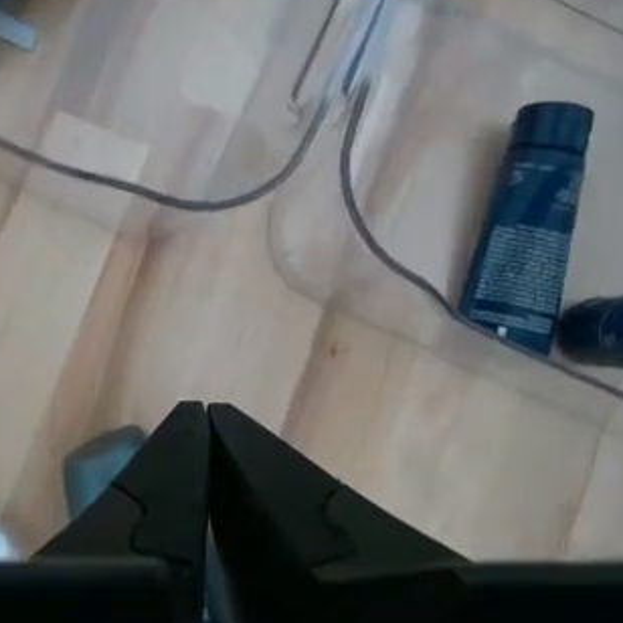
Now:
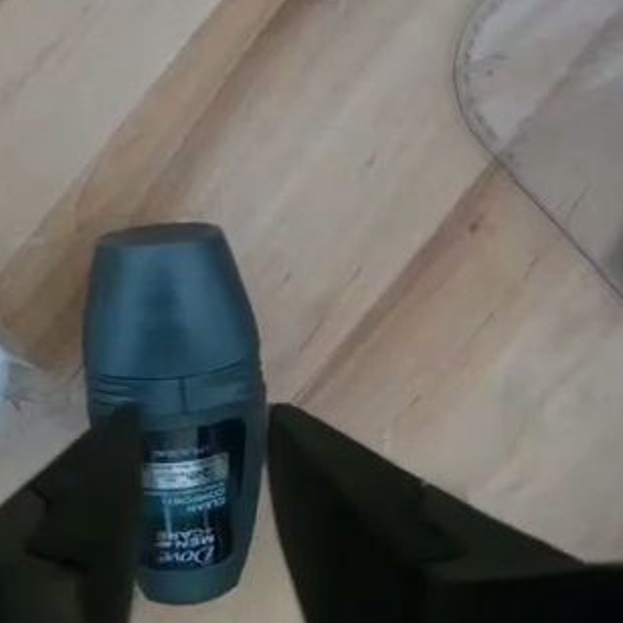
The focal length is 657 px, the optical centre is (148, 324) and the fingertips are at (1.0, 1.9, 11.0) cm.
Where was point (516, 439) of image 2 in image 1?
[429, 494]
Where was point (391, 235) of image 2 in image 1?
[274, 381]
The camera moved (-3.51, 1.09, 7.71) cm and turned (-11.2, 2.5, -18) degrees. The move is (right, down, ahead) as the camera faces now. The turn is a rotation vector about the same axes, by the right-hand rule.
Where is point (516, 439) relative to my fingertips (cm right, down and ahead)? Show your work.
Same point in image 1: (429, 494)
Lens distortion: small
Corrected for the turn = (429, 494) rotated by (11.2, -2.5, 18) degrees = (343, 431)
Disparity in x = 343 - 516 = -173 px
Pixels from centre = 343 - 148 = 195 px
Depth = (focal length * move right - pixels from centre * move ahead) / disparity = (657 * (-3.51) - 195 * 7.71) / (-173) = (-2306.07 - 1503.45) / (-173) = -3809.52 / (-173) = 22.0 cm
Right of the camera = (x - centre x) * depth / focal length = (516 - 148) * 22.0 / 657 = 12.3 cm
Down from the camera = (y - centre y) * depth / focal length = (439 - 324) * 22.0 / 657 = 3.9 cm
From the fingertips = (right, down, depth) - fingertips = (12.3, 3.9, 22.0) - (1.0, 1.9, 11.0) = (11.3, 2.0, 11.0) cm
Between the fingers? no
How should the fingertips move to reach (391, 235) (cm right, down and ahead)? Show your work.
Same point in image 1: (274, 381)
Lens distortion: small
Corrected for the turn = (274, 381) rotated by (11.2, -2.5, 18) degrees = (241, 286)
Disparity in x = 241 - 391 = -150 px
Pixels from centre = 241 - 148 = 93 px
Depth = (focal length * move right - pixels from centre * move ahead) / disparity = (657 * (-3.51) - 93 * 7.71) / (-150) = (-2306.07 - 717.03) / (-150) = -3023.1 / (-150) = 20.2 cm
Right of the camera = (x - centre x) * depth / focal length = (391 - 148) * 20.2 / 657 = 7.5 cm
Down from the camera = (y - centre y) * depth / focal length = (235 - 324) * 20.2 / 657 = -2.7 cm
From the fingertips = (right, down, depth) - fingertips = (7.5, -2.7, 20.2) - (1.0, 1.9, 11.0) = (6.5, -4.6, 9.2) cm
Between the fingers? no
